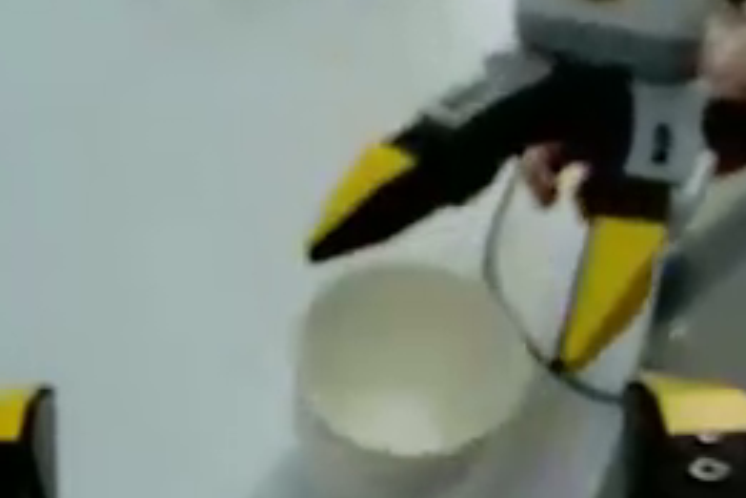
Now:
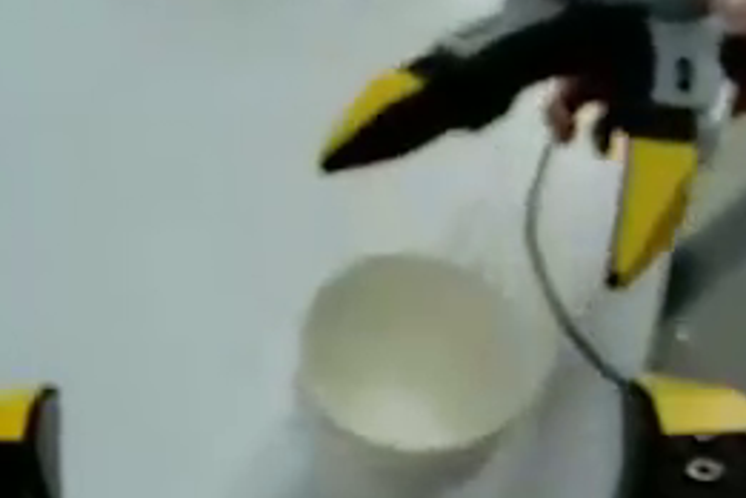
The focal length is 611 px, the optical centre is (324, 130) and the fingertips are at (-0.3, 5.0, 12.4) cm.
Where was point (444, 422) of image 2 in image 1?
[439, 426]
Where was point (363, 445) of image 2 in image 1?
[357, 450]
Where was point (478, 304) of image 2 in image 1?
[475, 310]
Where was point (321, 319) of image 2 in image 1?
[319, 325]
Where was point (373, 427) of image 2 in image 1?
[368, 432]
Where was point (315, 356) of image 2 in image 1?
[312, 361]
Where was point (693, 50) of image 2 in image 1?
[674, 116]
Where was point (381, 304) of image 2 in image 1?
[379, 311]
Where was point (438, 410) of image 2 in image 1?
[434, 414]
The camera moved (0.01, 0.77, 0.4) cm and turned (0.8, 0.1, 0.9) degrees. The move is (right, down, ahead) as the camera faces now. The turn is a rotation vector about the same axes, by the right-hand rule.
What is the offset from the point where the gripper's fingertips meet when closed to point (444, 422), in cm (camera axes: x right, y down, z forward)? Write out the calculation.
In image 1: (439, 426)
Lens distortion: too large to triangulate
Depth ≈ 16.4 cm
Right of the camera ≈ 3.5 cm
Down from the camera ≈ 8.6 cm
From the fingertips = (right, down, depth) − fingertips = (3.5, 8.6, 16.4) − (-0.3, 5.0, 12.4) = (3.8, 3.6, 4.0) cm
If I closed now, would that point be between the fingertips? no
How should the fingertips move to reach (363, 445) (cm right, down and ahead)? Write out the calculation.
In image 1: (357, 450)
Lens distortion: too large to triangulate
Depth ≈ 15.8 cm
Right of the camera ≈ 1.1 cm
Down from the camera ≈ 9.0 cm
From the fingertips = (right, down, depth) − fingertips = (1.1, 9.0, 15.8) − (-0.3, 5.0, 12.4) = (1.4, 4.0, 3.4) cm
If I closed now, would that point be between the fingertips? no
